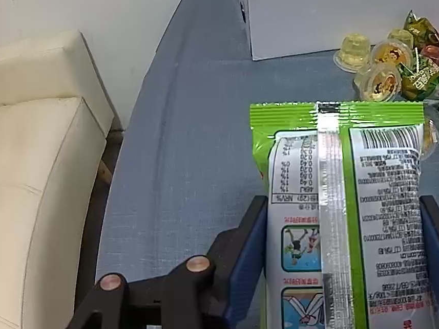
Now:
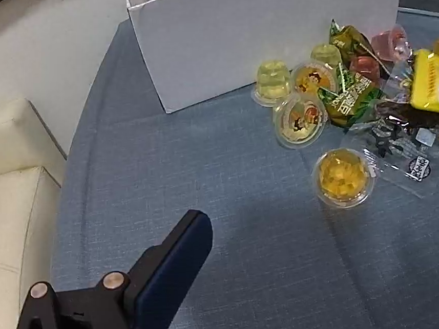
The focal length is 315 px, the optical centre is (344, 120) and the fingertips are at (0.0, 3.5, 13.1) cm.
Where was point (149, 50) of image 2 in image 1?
[254, 1]
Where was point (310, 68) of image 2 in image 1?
[392, 46]
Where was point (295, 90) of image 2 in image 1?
[376, 62]
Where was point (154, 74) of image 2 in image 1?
[252, 23]
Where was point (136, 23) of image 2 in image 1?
out of view
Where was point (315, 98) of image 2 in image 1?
[395, 70]
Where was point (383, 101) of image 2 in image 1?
out of view
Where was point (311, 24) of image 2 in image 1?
[393, 10]
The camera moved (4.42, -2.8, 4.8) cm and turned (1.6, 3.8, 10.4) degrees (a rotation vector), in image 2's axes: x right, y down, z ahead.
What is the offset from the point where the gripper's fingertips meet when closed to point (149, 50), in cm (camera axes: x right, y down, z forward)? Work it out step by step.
In image 1: (254, 1)
Lens distortion: too large to triangulate
Depth by eye: about 23.0 cm
Right of the camera: about -16.9 cm
Down from the camera: about -6.1 cm
Offset = (right, down, depth) - fingertips = (-16.9, -6.1, 23.0) - (0.0, 3.5, 13.1) = (-16.9, -9.6, 9.9) cm
Between the fingers? no
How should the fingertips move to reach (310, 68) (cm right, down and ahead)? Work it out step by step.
In image 1: (392, 46)
Lens distortion: small
Corrected for the turn = (392, 46) rotated by (-1.6, -3.8, -10.4) degrees = (358, 50)
Shift in x = 358 - 310 = 48 px
Pixels from centre = 358 - 344 = 14 px
Depth = (focal length * move right - pixels from centre * move ahead) / shift = (315 * 4.42 - 14 * 4.8) / 48 = (1392.3 - 67.2) / 48 = 1325.1 / 48 = 27.6 cm
Right of the camera = (x - centre x) * depth / focal length = (310 - 344) * 27.6 / 315 = -3.0 cm
Down from the camera = (y - centre y) * depth / focal length = (68 - 120) * 27.6 / 315 = -4.6 cm
Offset = (right, down, depth) - fingertips = (-3.0, -4.6, 27.6) - (0.0, 3.5, 13.1) = (-3.0, -8.1, 14.5) cm
Between the fingers? no
